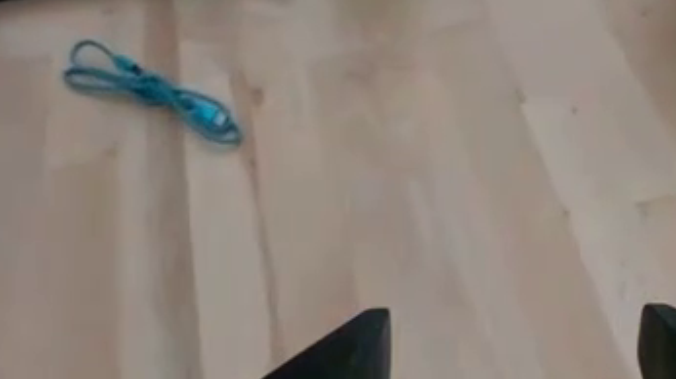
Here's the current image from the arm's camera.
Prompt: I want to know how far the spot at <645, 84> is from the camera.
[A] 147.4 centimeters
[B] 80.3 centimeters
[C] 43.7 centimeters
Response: [C]

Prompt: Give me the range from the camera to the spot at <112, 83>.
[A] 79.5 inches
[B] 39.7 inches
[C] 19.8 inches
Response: [C]

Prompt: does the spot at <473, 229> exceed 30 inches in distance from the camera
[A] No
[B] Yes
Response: [A]

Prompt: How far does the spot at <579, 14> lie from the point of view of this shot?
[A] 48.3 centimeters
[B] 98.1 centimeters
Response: [A]

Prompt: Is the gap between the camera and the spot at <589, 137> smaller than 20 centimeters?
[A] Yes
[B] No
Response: [B]

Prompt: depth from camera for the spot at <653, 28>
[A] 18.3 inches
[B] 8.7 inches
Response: [A]

